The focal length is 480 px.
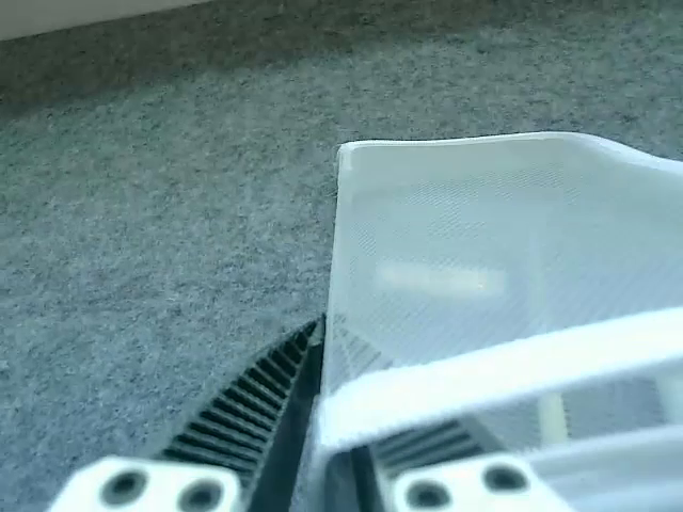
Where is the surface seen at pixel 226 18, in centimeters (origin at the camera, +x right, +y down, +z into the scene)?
(-9.3, -19.3, 39.6)

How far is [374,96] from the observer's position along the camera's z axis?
1.047 feet

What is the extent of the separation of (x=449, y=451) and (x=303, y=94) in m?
0.29

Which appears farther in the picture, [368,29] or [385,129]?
[368,29]

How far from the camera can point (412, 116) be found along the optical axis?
0.30 meters

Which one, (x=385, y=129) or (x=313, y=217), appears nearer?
(x=313, y=217)

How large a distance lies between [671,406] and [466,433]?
14.5cm

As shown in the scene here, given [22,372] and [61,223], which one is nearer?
[22,372]

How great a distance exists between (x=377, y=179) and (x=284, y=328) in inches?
3.72

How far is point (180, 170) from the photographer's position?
0.31 metres

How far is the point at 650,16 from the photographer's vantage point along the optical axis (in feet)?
1.06

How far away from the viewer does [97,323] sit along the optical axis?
25.3 cm

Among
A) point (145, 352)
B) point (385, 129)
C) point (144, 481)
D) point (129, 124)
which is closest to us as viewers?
point (144, 481)

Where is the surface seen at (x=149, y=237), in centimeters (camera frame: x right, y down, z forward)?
(-11.0, -1.0, 28.0)

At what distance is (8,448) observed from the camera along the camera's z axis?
8.77 inches

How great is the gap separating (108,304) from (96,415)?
0.06 metres

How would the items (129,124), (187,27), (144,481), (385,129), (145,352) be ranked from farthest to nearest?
(187,27) > (129,124) > (385,129) > (145,352) > (144,481)

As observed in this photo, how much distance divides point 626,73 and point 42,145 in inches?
15.44

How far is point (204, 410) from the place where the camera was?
92 millimetres

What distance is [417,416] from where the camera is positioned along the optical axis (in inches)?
3.27

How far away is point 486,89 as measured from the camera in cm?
30.7

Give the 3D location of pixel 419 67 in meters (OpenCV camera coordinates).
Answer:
(0.054, -0.126, 0.328)

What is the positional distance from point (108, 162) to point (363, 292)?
20.6 cm
